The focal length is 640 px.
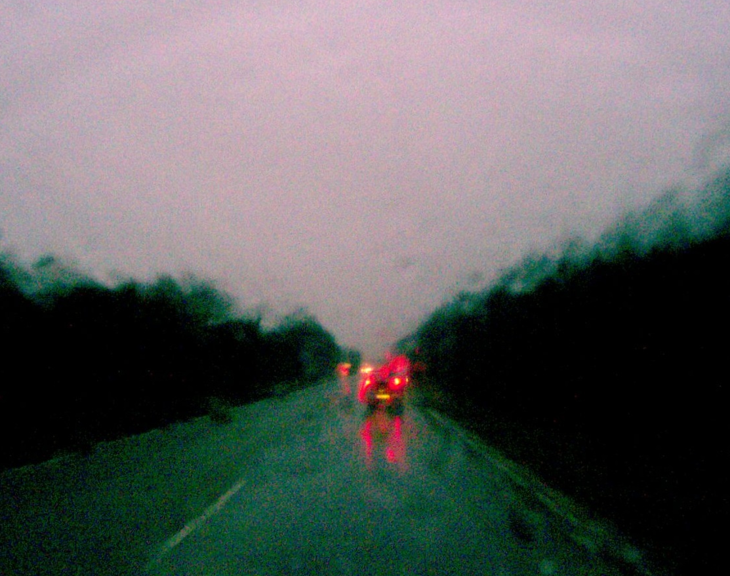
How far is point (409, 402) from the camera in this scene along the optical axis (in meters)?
24.0

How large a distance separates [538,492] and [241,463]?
196 inches

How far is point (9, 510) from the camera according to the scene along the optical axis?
6.75 metres

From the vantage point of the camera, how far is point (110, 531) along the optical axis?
5.92 meters

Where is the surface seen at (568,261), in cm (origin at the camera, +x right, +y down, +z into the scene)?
(925, -106, 2929)

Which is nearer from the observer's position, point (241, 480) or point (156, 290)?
point (241, 480)

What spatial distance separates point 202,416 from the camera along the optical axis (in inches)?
826

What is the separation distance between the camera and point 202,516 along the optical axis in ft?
21.5

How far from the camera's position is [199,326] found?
37.6 m

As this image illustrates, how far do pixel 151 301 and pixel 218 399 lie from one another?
7715 millimetres

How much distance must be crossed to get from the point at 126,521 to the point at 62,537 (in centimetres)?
67

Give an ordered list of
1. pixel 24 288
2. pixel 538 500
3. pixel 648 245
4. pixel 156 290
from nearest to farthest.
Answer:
pixel 538 500 < pixel 24 288 < pixel 648 245 < pixel 156 290

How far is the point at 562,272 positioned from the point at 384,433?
11450mm

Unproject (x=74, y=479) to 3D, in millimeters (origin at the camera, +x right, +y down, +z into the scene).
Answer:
(-4180, 2740, 8896)

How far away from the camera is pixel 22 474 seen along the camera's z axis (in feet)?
30.6

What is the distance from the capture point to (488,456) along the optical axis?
35.6 ft

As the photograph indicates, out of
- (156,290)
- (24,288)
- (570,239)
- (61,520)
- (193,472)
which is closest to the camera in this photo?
(61,520)

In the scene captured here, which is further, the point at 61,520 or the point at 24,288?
the point at 24,288

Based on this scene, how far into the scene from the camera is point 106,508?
686 centimetres

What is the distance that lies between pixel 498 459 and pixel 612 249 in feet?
51.8

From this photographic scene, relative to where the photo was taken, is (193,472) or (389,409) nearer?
(193,472)

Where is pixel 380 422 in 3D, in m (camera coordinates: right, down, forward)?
(0.60, 5.17, 23.91)

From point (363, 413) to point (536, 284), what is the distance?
825 cm
